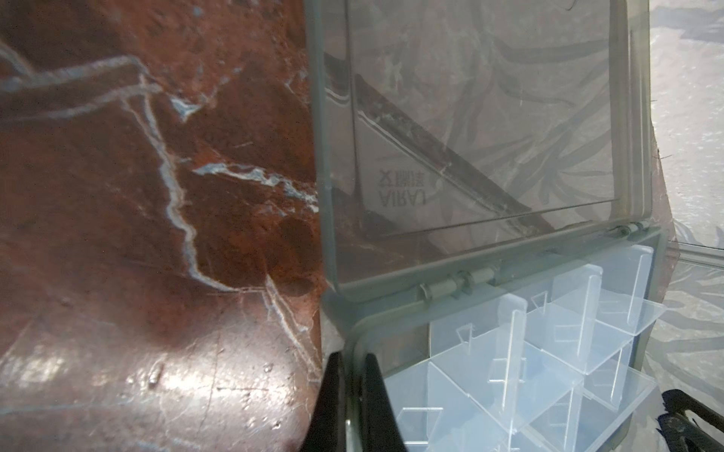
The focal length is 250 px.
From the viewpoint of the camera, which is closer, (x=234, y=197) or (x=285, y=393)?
(x=234, y=197)

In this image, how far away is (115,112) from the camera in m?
0.078

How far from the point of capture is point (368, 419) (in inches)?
2.55

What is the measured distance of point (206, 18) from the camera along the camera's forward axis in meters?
0.085

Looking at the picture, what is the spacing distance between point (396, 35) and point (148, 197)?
11.9 cm

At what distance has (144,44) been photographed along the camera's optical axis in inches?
3.11

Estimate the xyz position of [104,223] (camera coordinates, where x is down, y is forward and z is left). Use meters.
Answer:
(-0.001, 0.081, 0.082)

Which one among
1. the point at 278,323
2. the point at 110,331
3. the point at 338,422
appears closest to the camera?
the point at 338,422

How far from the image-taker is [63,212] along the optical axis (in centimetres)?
7.6

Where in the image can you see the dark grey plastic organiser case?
[391,306]

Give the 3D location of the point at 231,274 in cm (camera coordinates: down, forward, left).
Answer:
(1.9, 10.3, 5.2)

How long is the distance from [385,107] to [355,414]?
117mm

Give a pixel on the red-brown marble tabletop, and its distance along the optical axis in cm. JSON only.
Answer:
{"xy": [117, 234], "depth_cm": 8.3}

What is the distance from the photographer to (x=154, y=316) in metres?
0.092

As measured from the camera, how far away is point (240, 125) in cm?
9.6

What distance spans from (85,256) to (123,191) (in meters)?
0.022

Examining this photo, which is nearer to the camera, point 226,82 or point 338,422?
point 338,422

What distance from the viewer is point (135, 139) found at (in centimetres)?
8.2

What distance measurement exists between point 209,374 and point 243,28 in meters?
0.127
